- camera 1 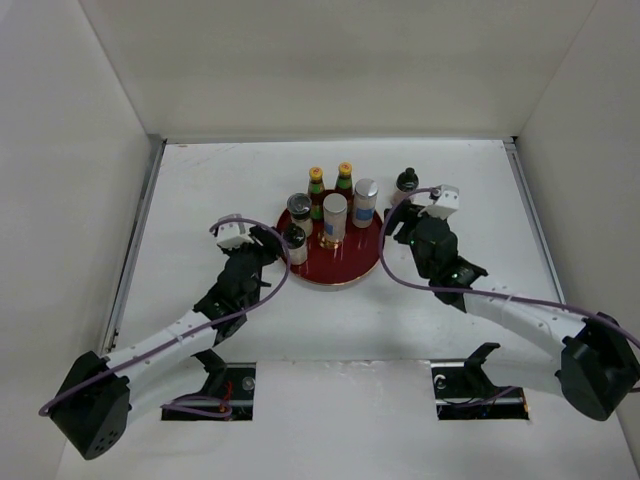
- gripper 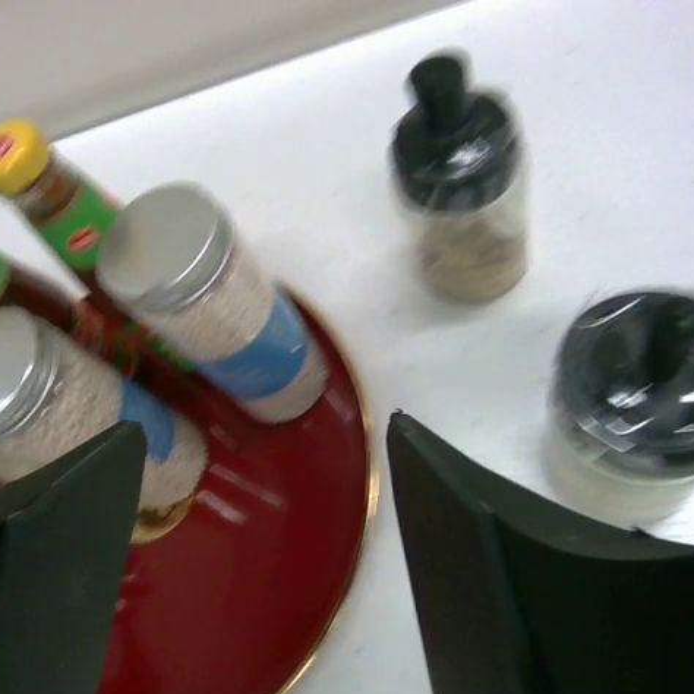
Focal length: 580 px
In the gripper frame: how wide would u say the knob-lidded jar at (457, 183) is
Just about 2.3 inches.
